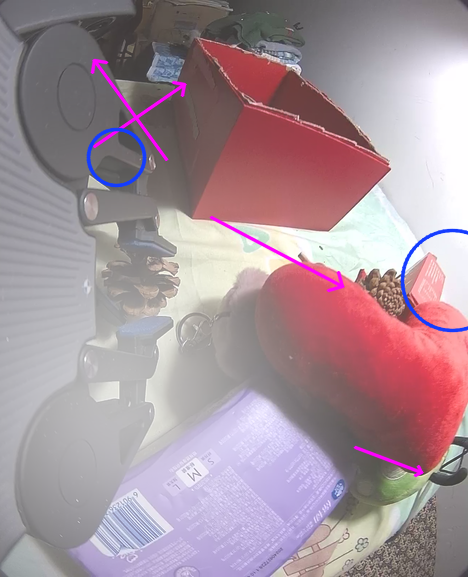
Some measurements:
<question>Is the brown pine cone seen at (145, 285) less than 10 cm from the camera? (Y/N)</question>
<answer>N</answer>
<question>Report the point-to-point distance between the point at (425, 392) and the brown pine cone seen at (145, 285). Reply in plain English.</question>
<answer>My estimate is 15.3 cm.</answer>
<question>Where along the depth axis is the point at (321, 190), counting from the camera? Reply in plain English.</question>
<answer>Around 25.6 cm.</answer>
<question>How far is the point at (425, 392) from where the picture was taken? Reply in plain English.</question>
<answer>The point at (425, 392) sits about 9.8 cm away.</answer>
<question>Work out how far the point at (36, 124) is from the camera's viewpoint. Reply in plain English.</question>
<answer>I'd estimate 3.3 cm.</answer>
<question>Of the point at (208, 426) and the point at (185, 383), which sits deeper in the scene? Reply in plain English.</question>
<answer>That would be the point at (185, 383).</answer>
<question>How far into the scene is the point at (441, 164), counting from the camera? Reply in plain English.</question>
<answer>That's 36.8 cm.</answer>
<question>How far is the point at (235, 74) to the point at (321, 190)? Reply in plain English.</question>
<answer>Estimated: 28.3 cm.</answer>
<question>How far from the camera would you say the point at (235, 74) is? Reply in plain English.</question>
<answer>Around 34.4 cm.</answer>
